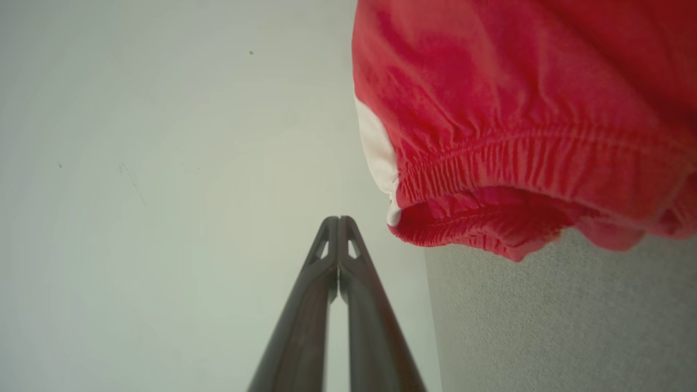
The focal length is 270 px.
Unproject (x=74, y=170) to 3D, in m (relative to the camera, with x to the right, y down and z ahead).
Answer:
(-0.504, -0.048, 0.467)

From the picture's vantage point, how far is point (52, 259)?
1.692ft

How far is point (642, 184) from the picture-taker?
93 millimetres

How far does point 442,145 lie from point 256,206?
452 millimetres

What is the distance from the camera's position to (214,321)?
62.3cm

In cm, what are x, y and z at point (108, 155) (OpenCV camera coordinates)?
(-43.3, -7.4, 46.5)

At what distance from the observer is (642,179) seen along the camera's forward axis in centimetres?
9.3

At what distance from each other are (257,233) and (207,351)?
1.125ft

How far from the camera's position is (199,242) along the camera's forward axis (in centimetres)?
54.5

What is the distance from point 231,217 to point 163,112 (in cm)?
22.2

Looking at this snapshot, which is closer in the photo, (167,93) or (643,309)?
(643,309)

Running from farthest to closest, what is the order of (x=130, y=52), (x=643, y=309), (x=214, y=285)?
1. (x=214, y=285)
2. (x=130, y=52)
3. (x=643, y=309)

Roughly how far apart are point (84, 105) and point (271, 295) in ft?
1.668

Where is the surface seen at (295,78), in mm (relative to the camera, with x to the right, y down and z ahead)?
(-90, -203, 455)

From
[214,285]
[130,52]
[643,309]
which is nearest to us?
[643,309]

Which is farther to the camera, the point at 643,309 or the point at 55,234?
the point at 55,234

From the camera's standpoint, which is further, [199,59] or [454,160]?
[199,59]

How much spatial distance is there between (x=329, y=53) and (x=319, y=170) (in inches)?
8.16

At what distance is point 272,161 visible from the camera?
0.503m

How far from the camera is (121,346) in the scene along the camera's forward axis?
60.4 centimetres

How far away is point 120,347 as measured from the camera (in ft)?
1.978

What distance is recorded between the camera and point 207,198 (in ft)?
1.686
